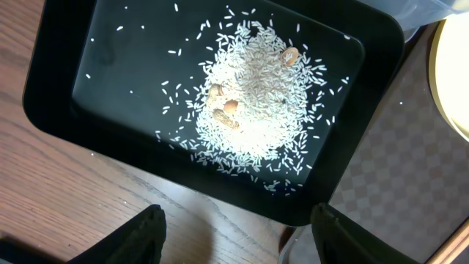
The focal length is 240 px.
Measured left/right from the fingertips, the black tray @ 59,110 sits 167 mm to the left.
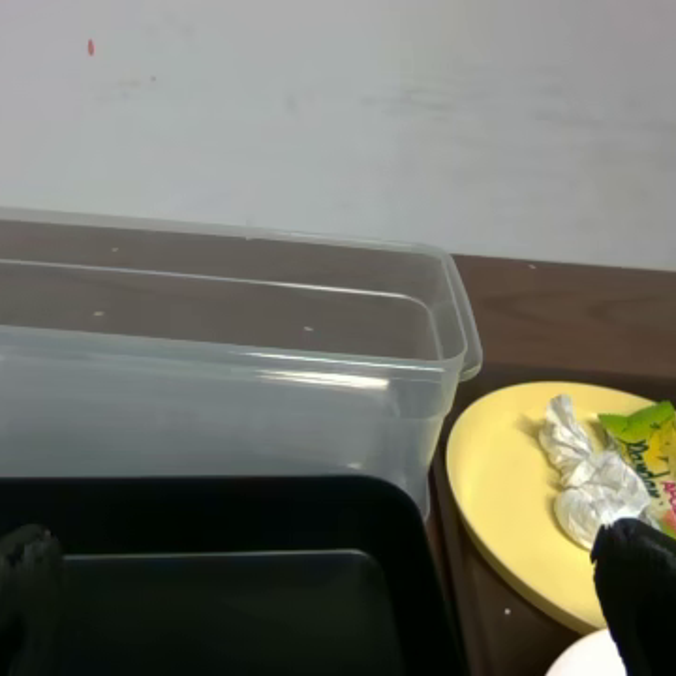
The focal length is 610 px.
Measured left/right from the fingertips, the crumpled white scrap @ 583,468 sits 132 mm to the right.
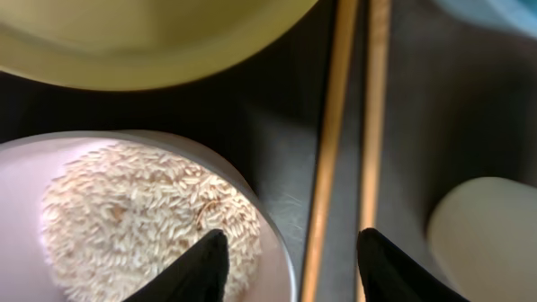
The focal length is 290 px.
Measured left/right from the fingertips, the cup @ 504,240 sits 84 mm to the right.
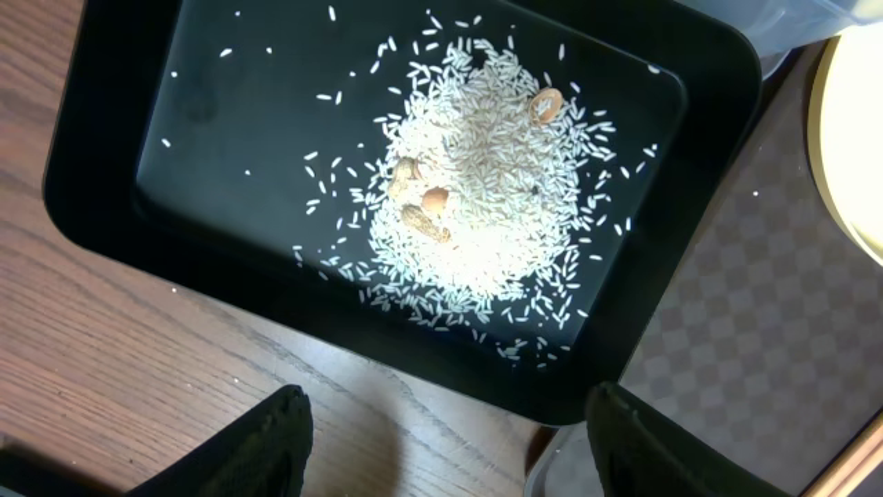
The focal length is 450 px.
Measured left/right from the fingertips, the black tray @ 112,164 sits 162 mm to the left.
